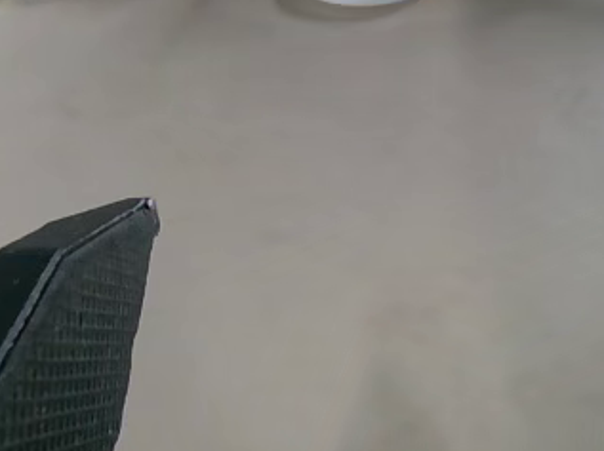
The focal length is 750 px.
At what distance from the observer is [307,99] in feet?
0.918

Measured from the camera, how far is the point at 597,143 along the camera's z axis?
0.799 feet

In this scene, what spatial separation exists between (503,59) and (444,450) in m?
0.189

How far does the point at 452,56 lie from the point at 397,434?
0.187m

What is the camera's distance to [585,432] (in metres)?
0.155

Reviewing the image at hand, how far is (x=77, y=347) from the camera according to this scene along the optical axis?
78 millimetres

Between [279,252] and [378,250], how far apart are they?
28 mm

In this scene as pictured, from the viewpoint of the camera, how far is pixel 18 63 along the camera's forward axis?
1.076 feet

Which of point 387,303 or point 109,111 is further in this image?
point 109,111

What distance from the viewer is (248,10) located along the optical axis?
36.1 centimetres

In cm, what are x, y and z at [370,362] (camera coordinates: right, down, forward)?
(1.6, 3.2, 17.7)

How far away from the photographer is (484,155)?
243 mm

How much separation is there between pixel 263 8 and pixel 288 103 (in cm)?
10.3

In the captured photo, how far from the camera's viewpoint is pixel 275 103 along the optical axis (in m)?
0.280

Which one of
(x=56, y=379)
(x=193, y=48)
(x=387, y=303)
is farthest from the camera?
(x=193, y=48)

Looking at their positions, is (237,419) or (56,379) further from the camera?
(237,419)

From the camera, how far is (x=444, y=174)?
0.772 feet

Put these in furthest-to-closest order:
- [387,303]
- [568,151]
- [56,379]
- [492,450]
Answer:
[568,151]
[387,303]
[492,450]
[56,379]

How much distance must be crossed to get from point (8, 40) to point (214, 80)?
116 mm

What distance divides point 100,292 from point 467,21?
28.3 centimetres

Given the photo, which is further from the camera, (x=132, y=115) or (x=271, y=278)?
(x=132, y=115)

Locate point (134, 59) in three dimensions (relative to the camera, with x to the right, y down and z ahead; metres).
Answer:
(-0.071, -0.071, 0.322)

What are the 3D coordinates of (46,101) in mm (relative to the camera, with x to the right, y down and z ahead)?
(-99, -48, 297)
